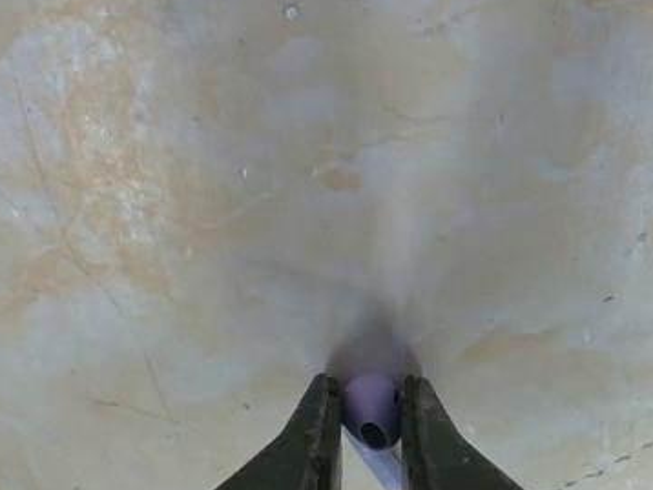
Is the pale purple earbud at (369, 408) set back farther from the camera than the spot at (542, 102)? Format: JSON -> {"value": true}
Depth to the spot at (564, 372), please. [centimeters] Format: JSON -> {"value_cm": 14.1}
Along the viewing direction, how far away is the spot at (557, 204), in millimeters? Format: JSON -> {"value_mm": 127}
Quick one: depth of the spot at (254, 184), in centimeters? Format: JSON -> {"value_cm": 13.3}
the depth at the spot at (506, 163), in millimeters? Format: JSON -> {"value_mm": 126}
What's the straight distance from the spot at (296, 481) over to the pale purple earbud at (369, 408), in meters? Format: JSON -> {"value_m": 0.053}
